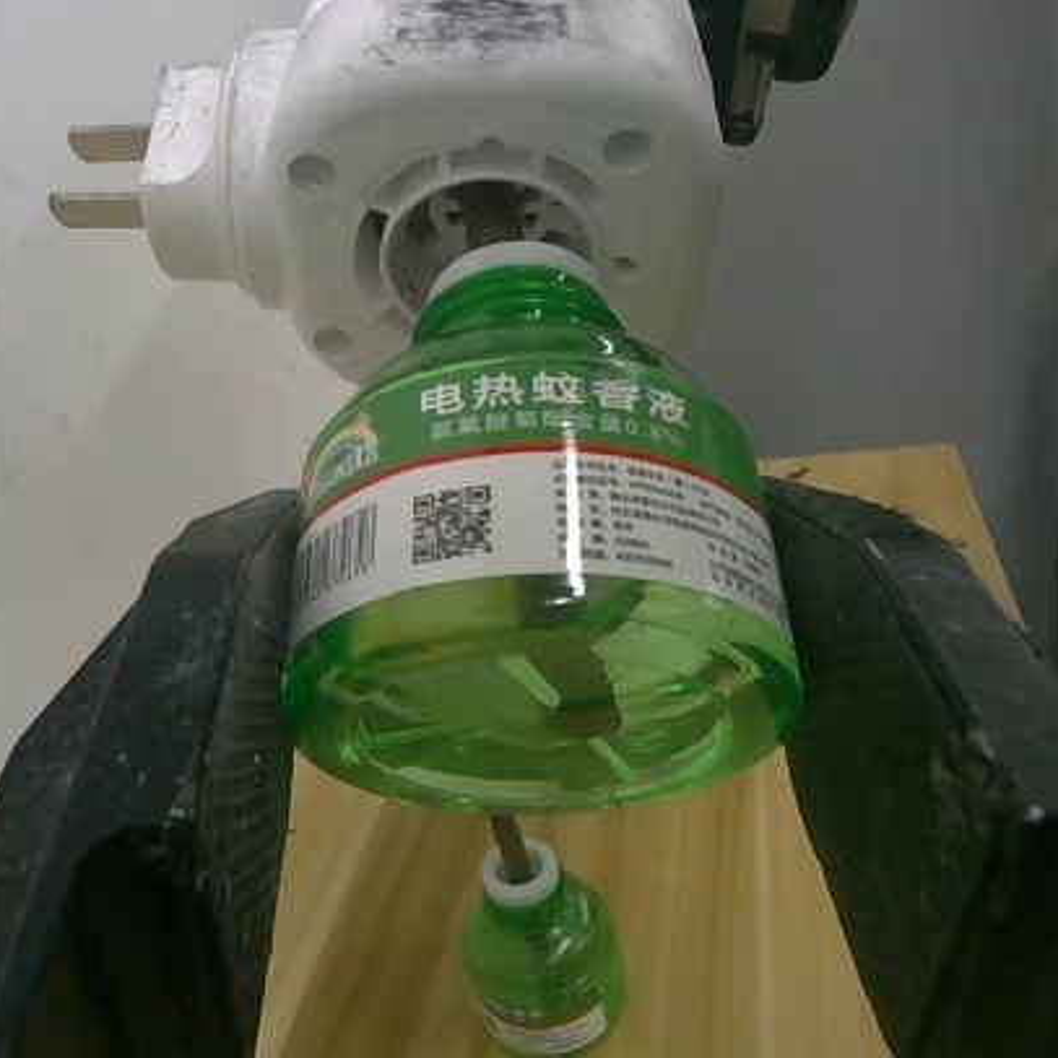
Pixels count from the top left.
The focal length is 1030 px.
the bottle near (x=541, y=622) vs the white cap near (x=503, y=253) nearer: bottle
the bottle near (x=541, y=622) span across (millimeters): 38
